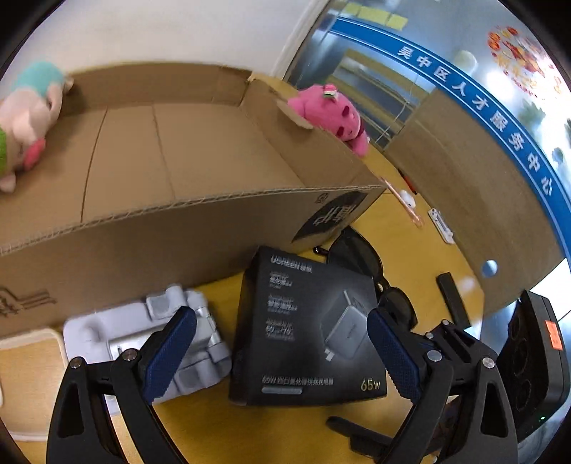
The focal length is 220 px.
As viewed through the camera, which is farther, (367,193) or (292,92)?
(292,92)

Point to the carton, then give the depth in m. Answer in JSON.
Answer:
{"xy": [178, 161], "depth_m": 0.209}

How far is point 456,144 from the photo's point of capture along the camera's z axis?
0.450m

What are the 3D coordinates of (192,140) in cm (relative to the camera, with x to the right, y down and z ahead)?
(-11.5, -13.6, 24.0)

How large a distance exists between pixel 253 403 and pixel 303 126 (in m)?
0.277

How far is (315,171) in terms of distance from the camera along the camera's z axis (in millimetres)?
264

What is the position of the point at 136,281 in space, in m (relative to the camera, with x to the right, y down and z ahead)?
(-0.081, 0.019, 0.101)

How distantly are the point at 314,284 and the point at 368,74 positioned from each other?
86.5 centimetres

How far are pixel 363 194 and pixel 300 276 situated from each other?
0.090m

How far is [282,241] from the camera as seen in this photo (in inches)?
6.39

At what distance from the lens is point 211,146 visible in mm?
248

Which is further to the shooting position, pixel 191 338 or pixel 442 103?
pixel 442 103

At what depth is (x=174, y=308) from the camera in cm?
11.9

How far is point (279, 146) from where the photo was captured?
301mm

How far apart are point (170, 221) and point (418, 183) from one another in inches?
28.74

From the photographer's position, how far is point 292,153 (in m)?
0.285

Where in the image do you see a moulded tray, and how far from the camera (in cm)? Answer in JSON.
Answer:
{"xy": [128, 323], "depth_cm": 10.2}

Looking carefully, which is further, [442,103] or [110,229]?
[442,103]

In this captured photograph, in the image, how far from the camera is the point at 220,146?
25.6cm
